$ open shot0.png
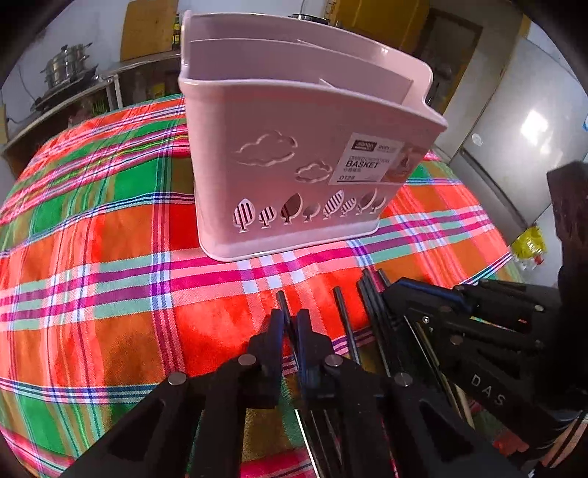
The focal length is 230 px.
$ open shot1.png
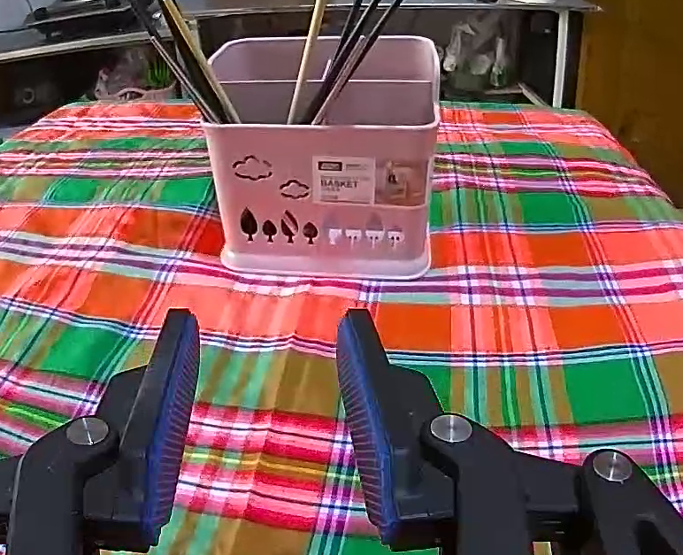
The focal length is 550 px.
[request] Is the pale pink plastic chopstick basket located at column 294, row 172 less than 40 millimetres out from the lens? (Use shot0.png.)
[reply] no
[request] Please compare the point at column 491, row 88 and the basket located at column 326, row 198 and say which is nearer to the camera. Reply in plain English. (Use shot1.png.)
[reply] It's the basket located at column 326, row 198.
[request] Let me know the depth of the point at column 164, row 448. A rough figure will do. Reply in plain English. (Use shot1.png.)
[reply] The camera is 83 millimetres from the point at column 164, row 448.
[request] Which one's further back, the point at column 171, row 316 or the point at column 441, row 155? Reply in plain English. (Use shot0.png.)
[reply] The point at column 441, row 155 is the more distant one.
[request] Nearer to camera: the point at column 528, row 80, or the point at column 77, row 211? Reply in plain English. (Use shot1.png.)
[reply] The closer one is the point at column 77, row 211.
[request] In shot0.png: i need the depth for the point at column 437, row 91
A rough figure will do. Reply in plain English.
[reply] That's 2333 millimetres.
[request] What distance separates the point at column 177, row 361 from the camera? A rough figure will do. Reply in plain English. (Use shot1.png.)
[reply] Looks like 102 millimetres.
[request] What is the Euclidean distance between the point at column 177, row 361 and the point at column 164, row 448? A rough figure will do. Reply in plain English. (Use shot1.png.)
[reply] approx 23 millimetres
